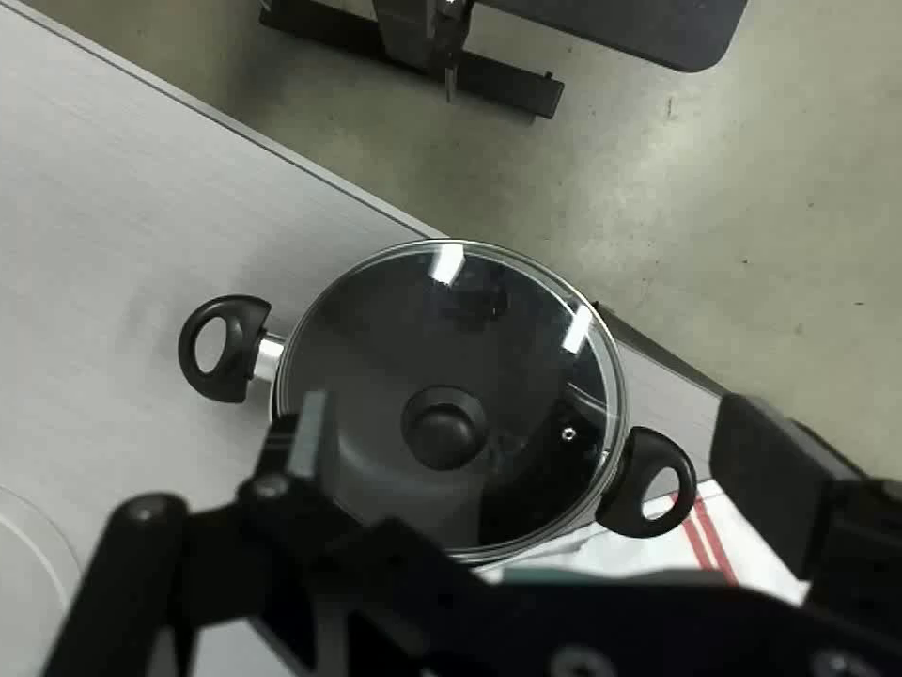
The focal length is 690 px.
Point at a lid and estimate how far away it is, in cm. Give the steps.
Location: (453, 344)
Edge pixels: (295, 330), (617, 457)
Apparent size = sqrt((617 - 295)^2 + (457 - 330)^2) = 346 px
True size: about 24.5 cm
Distance = focal length * true size / apparent size = 690 * 24.5 / 346 = 48.9 cm
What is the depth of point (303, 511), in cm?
10.9
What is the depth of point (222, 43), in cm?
142.2
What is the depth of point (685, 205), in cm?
141.9
